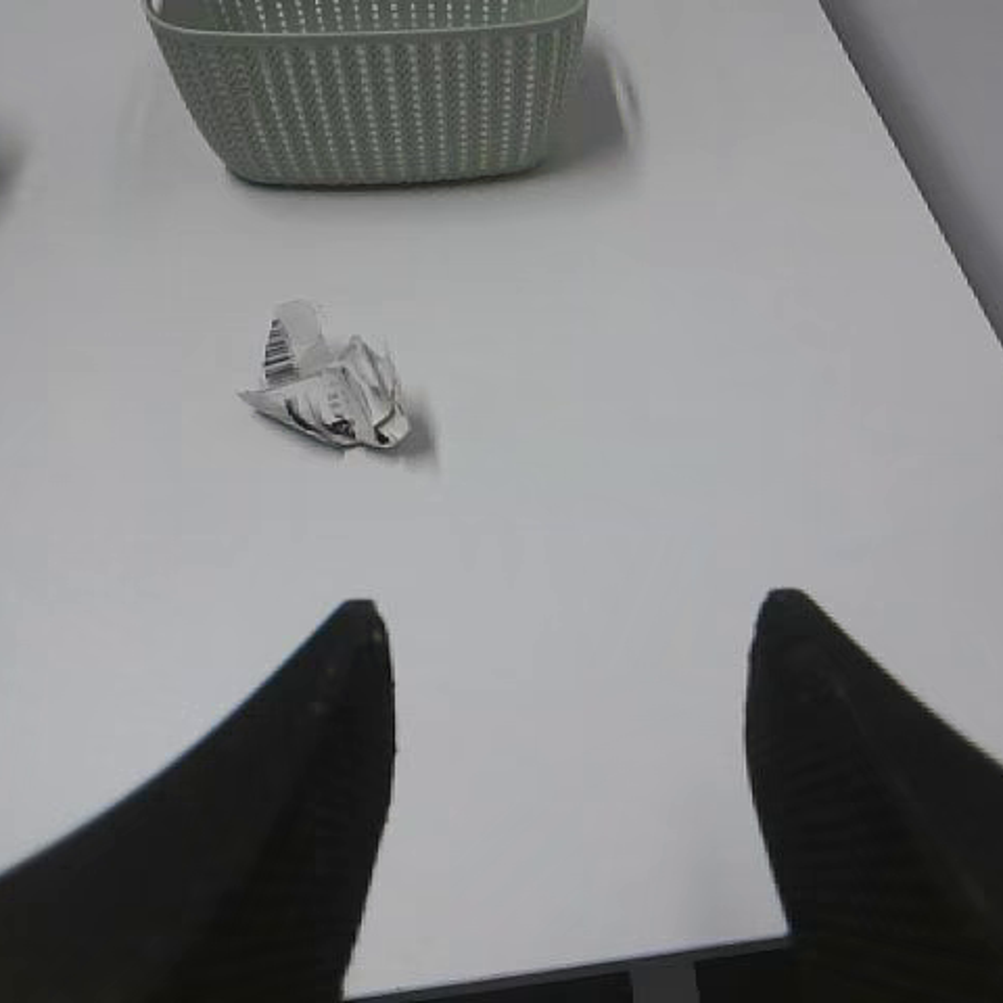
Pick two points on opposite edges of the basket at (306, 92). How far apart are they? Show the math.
Real span ≈ 18.1 cm
Edge pixels: (182, 92), (567, 92)
Apparent span = 567 - 182 = 385 px
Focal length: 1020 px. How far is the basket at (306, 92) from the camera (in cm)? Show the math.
Distance = focal length · real span / apparent span = 1020 · 18.1 / 385 = 48.0 cm
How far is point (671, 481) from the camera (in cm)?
42.2
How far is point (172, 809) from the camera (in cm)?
7.6
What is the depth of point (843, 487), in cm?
42.4
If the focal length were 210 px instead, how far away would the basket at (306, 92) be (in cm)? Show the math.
Distance = focal length · real span / apparent span = 210 · 18.1 / 385 = 9.9 cm
